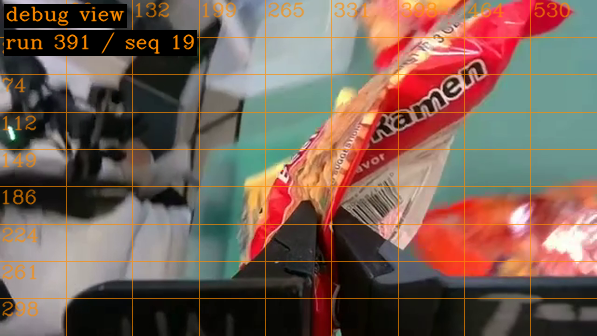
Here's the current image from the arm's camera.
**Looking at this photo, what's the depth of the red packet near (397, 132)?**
approximately 101 mm

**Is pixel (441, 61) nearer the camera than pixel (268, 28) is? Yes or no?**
yes

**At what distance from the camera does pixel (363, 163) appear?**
approximately 104 mm

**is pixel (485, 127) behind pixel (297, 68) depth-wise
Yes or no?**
no

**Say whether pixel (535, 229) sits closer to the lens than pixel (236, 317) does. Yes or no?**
no

